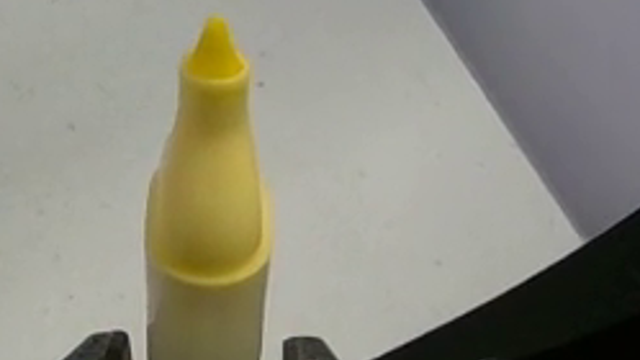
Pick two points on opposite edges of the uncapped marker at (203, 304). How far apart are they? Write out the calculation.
Real span: about 1.4 cm
Endpoints: (147, 304), (266, 304)
Span in pixels = 266 - 147 = 119 px
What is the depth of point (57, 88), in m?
0.45
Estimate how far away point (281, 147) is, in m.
0.52
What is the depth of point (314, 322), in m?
0.48
